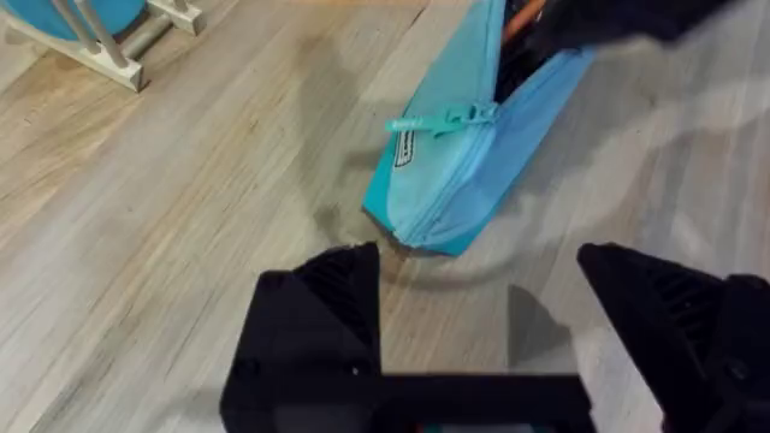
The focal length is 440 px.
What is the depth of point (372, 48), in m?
0.363
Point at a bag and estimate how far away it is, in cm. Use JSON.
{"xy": [466, 137], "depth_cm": 22.6}
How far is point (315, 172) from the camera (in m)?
0.313
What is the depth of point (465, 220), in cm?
26.5
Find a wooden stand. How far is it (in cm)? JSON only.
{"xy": [108, 58], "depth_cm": 31.5}
